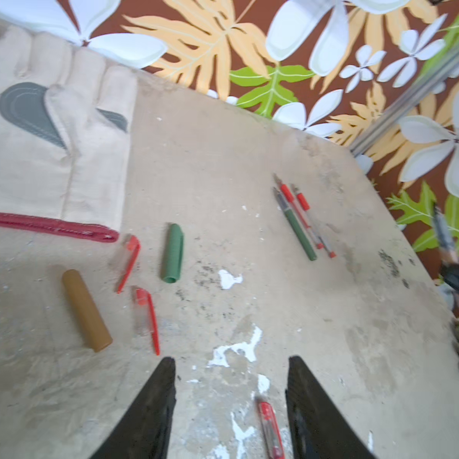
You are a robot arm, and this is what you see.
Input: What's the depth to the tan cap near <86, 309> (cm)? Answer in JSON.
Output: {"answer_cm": 18.2}
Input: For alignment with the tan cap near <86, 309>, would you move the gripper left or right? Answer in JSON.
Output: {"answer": "left"}
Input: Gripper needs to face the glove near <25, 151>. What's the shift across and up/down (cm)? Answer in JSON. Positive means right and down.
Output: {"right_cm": -17.6, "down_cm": -4.3}
